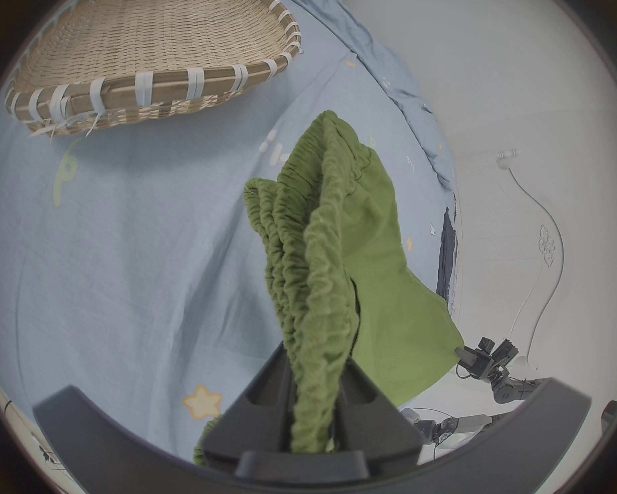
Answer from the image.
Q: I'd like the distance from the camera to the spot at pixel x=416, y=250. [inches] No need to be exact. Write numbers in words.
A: Fifteen inches.
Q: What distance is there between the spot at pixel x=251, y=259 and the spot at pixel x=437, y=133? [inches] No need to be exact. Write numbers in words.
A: Thirty-five inches.
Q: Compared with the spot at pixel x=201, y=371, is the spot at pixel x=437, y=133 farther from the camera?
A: Yes.
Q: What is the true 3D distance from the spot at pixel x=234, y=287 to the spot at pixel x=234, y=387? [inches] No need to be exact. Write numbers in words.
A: Four inches.
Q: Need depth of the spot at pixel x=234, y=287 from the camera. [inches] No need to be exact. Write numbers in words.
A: Five inches.
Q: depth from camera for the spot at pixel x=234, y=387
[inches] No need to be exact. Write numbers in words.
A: Five inches.
